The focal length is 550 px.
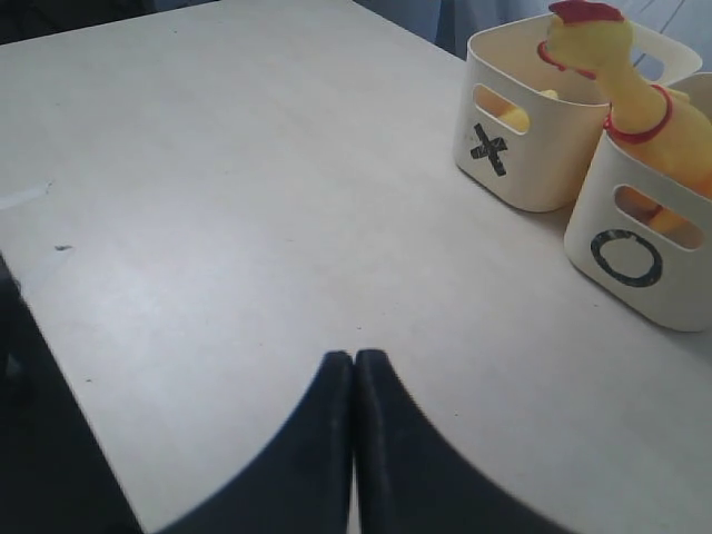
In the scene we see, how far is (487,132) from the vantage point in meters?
0.602

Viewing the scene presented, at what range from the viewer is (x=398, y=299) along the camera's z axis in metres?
0.513

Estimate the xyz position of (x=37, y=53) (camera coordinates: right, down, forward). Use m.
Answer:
(-0.463, -0.277, 0.808)

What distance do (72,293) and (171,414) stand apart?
16.1 cm

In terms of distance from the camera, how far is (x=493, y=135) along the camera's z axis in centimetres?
59.7

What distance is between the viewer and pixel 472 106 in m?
0.607

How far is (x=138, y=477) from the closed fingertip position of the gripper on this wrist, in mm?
326

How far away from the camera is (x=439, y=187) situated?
64.4 cm

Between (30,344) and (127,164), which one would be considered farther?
(127,164)

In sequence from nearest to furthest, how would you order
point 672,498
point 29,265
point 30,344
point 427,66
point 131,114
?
point 672,498 → point 30,344 → point 29,265 → point 131,114 → point 427,66

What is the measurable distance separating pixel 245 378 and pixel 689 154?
420 millimetres

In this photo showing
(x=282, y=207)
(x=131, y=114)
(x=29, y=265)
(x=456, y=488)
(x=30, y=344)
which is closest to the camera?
(x=456, y=488)

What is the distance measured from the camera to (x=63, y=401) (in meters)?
0.421

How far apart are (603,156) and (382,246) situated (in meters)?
0.220

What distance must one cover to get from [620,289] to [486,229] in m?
0.142

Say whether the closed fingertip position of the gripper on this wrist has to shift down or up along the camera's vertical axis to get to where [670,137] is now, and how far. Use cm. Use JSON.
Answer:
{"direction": "up", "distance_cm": 12.0}

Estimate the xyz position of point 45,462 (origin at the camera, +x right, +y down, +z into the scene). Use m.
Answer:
(-0.221, 0.157, 0.396)

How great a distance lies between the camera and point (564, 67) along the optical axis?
38.9 cm

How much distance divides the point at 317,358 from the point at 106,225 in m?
0.268

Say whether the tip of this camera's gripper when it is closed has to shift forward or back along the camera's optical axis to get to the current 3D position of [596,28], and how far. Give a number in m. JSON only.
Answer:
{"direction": "forward", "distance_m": 0.238}

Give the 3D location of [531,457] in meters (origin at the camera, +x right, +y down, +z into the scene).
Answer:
(0.131, 0.159, 0.410)

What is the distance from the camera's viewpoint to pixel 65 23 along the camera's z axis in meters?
1.638

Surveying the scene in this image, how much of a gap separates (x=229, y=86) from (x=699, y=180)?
23.16 inches

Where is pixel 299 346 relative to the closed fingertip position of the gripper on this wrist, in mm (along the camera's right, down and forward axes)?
(-46, 56, 348)

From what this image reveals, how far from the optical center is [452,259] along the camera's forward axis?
1.829 ft

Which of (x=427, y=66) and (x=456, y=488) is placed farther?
(x=427, y=66)

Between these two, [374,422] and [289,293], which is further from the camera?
[289,293]
